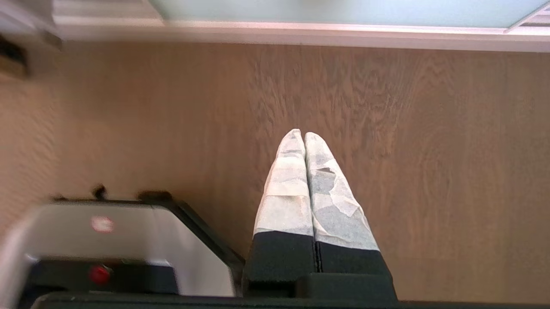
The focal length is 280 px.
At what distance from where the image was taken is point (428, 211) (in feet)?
2.307

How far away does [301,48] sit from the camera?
0.740 metres

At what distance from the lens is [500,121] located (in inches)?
27.59

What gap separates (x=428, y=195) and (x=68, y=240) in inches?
31.12

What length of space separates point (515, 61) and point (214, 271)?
87.6cm

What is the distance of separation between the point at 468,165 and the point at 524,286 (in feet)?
1.088

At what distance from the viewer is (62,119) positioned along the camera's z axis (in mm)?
766

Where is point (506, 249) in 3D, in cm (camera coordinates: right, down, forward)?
(58.3, 23.9, 69.4)

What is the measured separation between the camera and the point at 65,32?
0.739 metres

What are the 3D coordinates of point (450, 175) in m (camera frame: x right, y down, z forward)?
(0.447, 0.050, 0.703)

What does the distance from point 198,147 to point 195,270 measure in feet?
1.142

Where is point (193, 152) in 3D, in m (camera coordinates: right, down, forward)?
(-0.221, -0.009, 0.744)

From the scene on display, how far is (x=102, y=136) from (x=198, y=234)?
1.551 ft

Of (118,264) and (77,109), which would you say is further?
(77,109)

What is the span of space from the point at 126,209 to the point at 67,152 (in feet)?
1.428

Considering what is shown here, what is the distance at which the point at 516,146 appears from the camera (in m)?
0.698

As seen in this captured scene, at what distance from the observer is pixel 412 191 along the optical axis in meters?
0.706

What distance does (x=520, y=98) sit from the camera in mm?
700

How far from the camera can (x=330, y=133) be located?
0.725 meters

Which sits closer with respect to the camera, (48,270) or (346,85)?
(48,270)
